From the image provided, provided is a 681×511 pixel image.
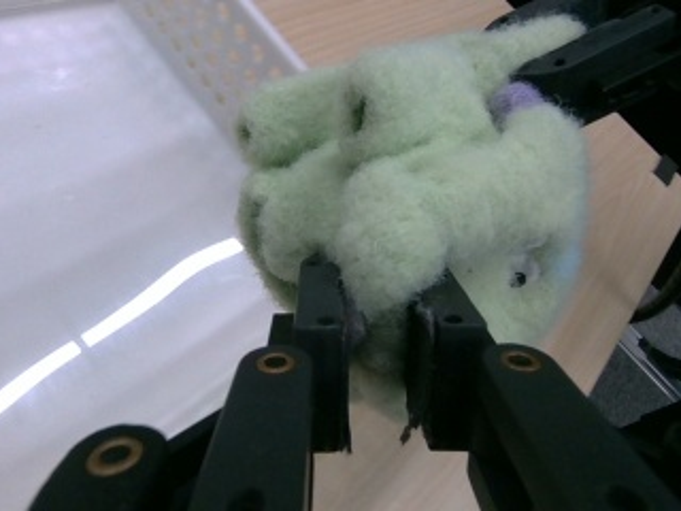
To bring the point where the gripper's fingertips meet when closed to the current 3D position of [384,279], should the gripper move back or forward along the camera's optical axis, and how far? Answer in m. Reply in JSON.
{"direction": "back", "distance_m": 0.031}

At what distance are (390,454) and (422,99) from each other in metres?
0.197

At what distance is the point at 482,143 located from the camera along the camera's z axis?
0.094 meters

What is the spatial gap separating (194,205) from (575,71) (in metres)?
0.201

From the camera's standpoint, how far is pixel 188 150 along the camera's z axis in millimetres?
270

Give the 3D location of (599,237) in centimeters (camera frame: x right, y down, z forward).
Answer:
(21.8, -1.5, 39.2)

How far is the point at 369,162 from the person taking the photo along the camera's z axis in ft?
0.299

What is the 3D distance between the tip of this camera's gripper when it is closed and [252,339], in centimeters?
13.7

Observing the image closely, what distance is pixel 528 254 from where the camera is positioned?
9.6cm

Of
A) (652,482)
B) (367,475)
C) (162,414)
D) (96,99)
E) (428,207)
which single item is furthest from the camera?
(96,99)

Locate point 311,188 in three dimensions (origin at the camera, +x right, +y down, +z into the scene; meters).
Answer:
(-0.006, -0.014, 0.098)

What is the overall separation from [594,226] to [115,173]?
1.216 ft

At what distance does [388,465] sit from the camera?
0.234 metres

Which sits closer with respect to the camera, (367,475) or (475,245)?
(475,245)

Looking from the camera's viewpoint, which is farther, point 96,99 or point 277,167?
point 96,99

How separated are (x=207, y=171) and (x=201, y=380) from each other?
0.395ft

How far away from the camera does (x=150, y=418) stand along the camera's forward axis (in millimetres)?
200

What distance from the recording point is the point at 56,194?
227mm

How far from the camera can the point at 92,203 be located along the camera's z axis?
0.233 m

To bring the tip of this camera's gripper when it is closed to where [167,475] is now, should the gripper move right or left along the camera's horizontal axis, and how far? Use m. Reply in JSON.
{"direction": "left", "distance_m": 0.030}

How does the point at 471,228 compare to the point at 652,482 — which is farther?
the point at 471,228

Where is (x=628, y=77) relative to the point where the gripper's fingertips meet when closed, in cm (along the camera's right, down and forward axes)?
(6.9, -5.5, 1.0)

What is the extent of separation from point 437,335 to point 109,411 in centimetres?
17.6

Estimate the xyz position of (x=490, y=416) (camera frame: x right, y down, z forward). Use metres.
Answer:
(0.020, 0.022, 0.063)

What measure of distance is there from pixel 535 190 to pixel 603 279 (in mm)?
331

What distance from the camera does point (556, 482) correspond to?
47mm

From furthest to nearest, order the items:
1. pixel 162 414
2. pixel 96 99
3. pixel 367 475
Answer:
pixel 96 99, pixel 367 475, pixel 162 414
